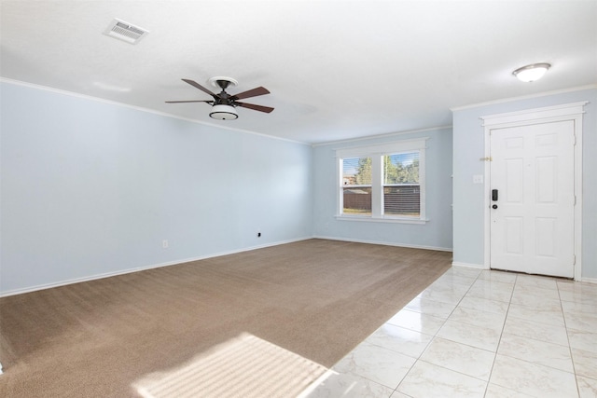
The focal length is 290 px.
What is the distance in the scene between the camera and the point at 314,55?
9.12ft

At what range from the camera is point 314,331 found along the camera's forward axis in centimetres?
245

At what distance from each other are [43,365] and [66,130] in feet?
9.72

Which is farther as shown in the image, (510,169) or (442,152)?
(442,152)

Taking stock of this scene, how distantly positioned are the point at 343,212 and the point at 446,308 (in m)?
4.48

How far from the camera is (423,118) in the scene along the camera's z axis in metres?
5.16

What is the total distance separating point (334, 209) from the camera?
7.38 meters

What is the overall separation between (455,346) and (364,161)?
5.15 m

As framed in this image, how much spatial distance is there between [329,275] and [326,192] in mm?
3600

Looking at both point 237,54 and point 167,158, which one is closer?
point 237,54

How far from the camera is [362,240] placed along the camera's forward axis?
22.7ft

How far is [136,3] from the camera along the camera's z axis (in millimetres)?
2041

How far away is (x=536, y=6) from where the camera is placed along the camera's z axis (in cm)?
208

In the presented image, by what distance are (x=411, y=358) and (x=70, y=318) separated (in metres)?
3.02

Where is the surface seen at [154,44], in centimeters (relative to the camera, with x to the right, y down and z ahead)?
(-127, -136, 258)

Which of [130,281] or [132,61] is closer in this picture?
[132,61]

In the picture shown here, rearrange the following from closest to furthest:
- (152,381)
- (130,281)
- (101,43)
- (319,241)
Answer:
1. (152,381)
2. (101,43)
3. (130,281)
4. (319,241)

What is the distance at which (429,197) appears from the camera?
5980 millimetres

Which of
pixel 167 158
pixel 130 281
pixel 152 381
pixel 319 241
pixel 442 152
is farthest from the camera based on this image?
pixel 319 241

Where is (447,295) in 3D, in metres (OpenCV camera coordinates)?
(1.66, 1.07, 3.26)

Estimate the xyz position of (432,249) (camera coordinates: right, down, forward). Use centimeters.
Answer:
(270, 102, 591)

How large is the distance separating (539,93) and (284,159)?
4662 millimetres

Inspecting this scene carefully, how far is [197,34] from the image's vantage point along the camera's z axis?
2.43 meters
